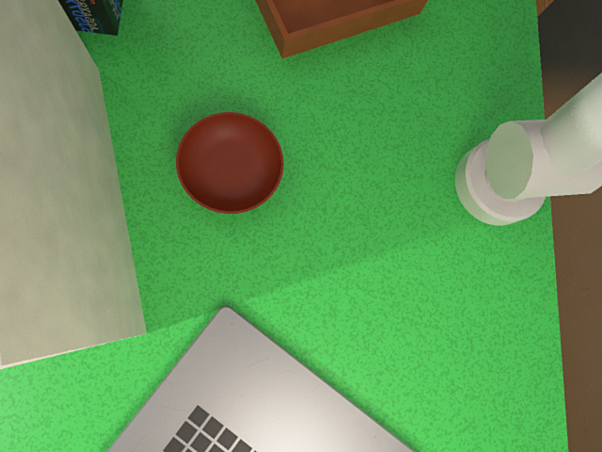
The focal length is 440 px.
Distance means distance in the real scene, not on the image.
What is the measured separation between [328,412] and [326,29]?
1.469 feet

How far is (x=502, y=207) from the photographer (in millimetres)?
525

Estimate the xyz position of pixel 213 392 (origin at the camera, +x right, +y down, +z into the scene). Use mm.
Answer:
(-92, 175, 465)

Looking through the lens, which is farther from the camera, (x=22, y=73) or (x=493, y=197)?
(x=493, y=197)

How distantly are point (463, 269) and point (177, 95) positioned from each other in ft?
1.342

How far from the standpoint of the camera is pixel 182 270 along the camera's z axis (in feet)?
1.628

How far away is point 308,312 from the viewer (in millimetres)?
506

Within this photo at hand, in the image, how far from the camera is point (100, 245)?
375 millimetres

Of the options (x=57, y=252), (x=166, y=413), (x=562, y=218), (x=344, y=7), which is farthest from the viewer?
(x=562, y=218)

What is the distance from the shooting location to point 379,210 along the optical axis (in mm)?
541

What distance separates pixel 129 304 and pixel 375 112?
371 millimetres

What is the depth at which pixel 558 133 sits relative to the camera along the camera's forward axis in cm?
40.7

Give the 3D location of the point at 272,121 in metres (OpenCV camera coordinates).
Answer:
(-0.036, -0.129, 0.545)

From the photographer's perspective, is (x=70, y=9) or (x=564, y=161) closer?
(x=564, y=161)

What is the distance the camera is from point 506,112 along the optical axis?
1.940 feet

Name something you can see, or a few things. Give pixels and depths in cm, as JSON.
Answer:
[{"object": "bowl", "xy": [229, 163], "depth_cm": 52.3}]

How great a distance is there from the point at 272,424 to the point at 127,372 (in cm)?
16.4

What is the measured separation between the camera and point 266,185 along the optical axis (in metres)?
0.514
